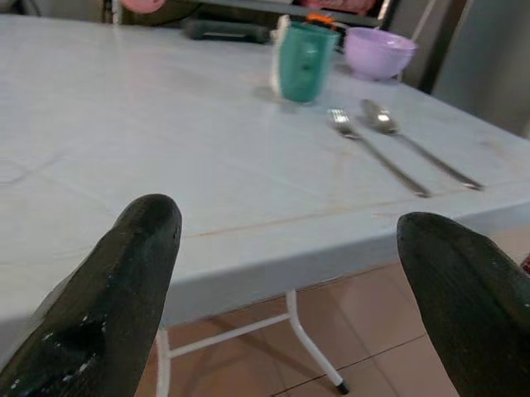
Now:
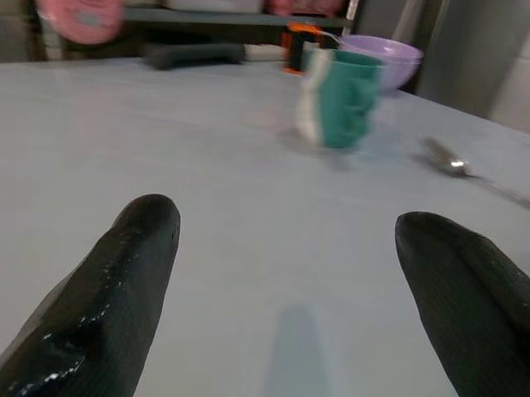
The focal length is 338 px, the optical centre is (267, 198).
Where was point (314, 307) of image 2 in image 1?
[197, 156]
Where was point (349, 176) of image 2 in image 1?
[283, 113]
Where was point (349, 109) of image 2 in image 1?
[298, 67]
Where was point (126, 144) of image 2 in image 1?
[133, 71]
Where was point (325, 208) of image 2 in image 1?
[247, 122]
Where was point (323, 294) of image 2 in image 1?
[207, 153]
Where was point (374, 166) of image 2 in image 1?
[310, 112]
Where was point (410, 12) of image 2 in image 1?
[435, 16]
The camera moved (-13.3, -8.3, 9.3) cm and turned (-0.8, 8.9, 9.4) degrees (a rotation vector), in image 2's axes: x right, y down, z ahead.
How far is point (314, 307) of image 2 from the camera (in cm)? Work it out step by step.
Match in image 1: (197, 156)
Lens distortion: small
With the camera's turn undone = (197, 156) rotated by (0.8, -8.9, -9.4) degrees = (133, 166)
Shift in x = 133 − 314 = -181 px
Pixels from centre = 133 − 267 = -134 px
Depth = (focal length × move right − pixels from centre × move ahead) / shift = (338 × (-13.3) − (-134) × 9.3) / (-181) = (-4495.4 − (-1246.2)) / (-181) = -3249.2 / (-181) = 18.0 cm
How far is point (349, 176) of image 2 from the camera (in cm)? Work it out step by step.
Match in image 1: (283, 113)
Lens distortion: small
With the camera's turn undone = (283, 113) rotated by (0.8, -8.9, -9.4) degrees = (216, 110)
Shift in x = 216 − 349 = -133 px
Pixels from centre = 216 − 267 = -51 px
Depth = (focal length × move right − pixels from centre × move ahead) / shift = (338 × (-13.3) − (-51) × 9.3) / (-133) = (-4495.4 − (-474.3)) / (-133) = -4021.1 / (-133) = 30.2 cm
